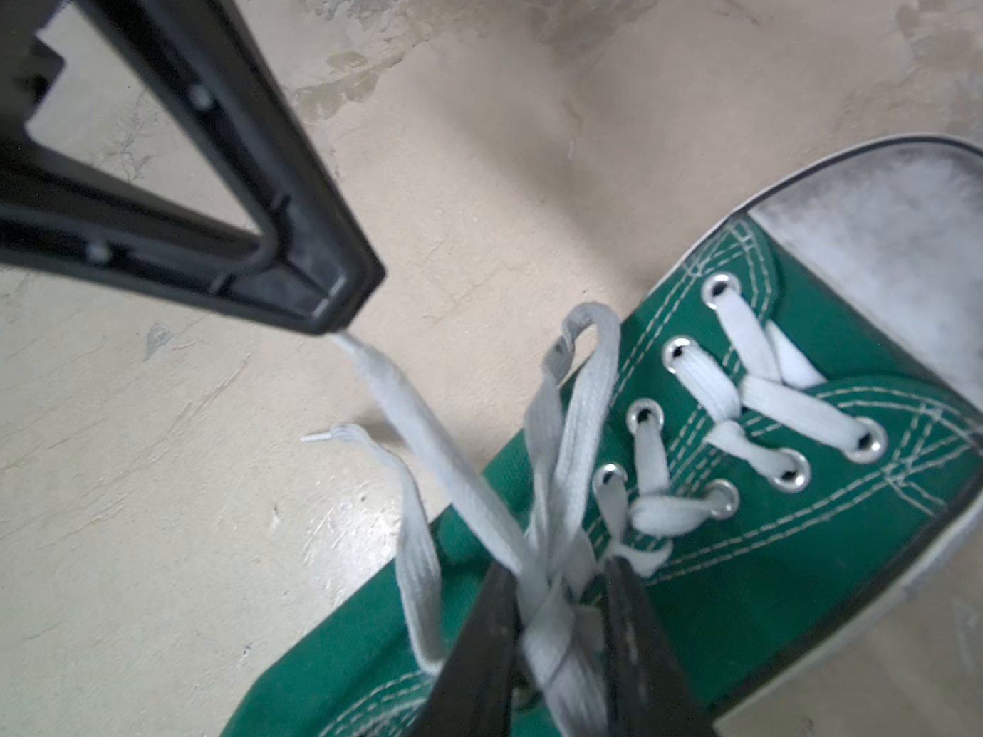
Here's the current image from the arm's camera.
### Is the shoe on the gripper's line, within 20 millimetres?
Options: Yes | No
No

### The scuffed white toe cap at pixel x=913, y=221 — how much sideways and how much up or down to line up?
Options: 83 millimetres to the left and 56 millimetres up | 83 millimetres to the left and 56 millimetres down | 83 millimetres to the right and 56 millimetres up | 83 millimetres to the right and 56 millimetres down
83 millimetres to the right and 56 millimetres up

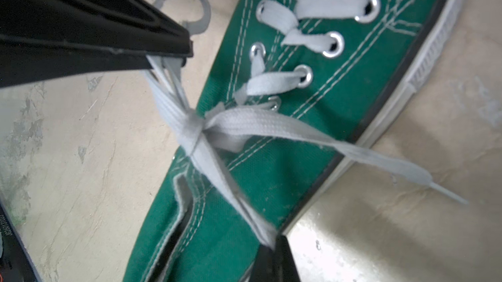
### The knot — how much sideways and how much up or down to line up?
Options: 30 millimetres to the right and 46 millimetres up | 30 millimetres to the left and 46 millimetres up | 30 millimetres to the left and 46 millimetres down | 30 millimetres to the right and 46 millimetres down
30 millimetres to the left and 46 millimetres up

